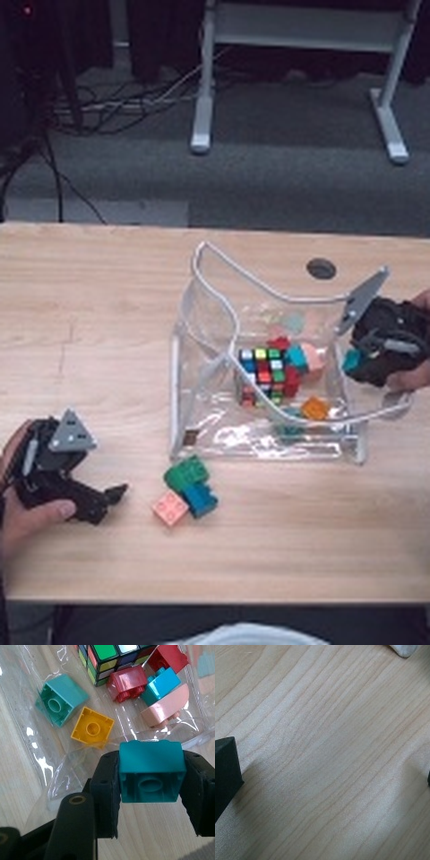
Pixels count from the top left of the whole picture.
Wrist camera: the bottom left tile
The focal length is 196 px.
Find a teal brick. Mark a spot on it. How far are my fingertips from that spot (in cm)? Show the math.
Where the fingertips would meet: pixel (149, 764), depth ≈ 11.2 cm
Teal brick: pixel (150, 770), depth ≈ 9.0 cm
Ahead = object depth - fingertip depth = 9.0 - 11.2 = -2.2 cm
Right of the fingertips ≈ -0.1 cm
Down from the fingertips ≈ 0.2 cm
Total distance = sqrt(ahead^2 + right^2 + down^2) = sqrt((-2.2)^2 + (-0.1)^2 + 0.2^2) = 2.2 cm
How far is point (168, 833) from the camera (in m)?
0.231
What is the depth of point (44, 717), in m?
0.193
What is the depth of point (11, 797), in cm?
18.8
